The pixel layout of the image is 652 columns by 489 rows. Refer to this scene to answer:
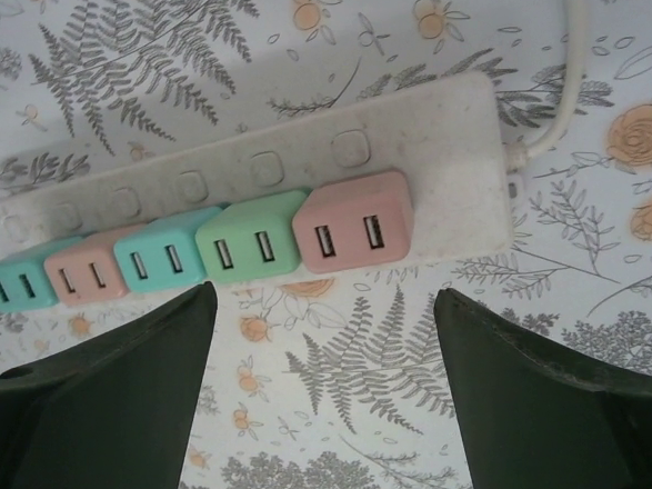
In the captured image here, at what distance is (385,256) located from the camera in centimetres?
15.5

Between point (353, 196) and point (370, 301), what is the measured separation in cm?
10.5

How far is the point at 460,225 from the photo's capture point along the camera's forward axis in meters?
0.19

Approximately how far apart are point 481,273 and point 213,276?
0.447 ft

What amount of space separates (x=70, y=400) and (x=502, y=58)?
7.90 inches

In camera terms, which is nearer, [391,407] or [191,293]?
[191,293]

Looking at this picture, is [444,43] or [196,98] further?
[196,98]

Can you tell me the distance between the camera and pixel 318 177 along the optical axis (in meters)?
0.20

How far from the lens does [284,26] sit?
0.685 ft

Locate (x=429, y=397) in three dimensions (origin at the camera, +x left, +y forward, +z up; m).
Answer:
(-0.062, 0.262, -0.092)

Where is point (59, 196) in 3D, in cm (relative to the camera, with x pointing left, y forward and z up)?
(14.8, 24.1, 2.7)

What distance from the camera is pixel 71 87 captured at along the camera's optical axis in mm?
250

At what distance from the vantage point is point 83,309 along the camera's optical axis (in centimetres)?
31.0

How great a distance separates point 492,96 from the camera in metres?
0.17

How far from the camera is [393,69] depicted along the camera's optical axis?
203 mm

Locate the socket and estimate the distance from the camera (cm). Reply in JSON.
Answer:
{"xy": [460, 166], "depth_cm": 18.1}

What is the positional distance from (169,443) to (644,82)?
221 mm

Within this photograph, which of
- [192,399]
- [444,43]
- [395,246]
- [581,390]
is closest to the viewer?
[581,390]
